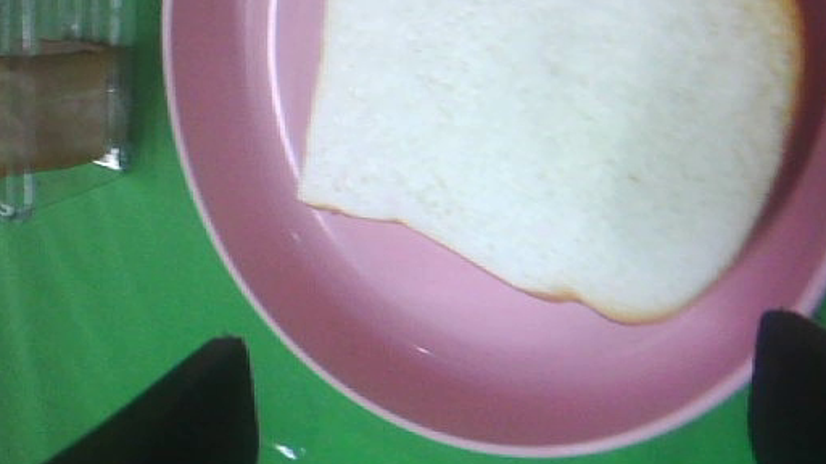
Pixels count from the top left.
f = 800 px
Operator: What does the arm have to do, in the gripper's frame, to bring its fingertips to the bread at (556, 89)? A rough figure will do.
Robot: right 2 centimeters, up 2 centimeters, forward 9 centimeters
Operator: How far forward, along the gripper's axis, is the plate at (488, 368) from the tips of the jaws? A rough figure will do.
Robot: approx. 11 centimeters
